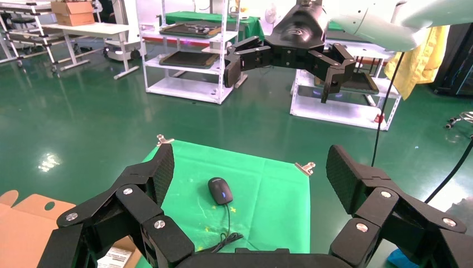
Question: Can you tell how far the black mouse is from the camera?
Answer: 29.0 in

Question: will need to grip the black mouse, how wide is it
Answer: 2.1 in

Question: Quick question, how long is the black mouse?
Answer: 3.6 in

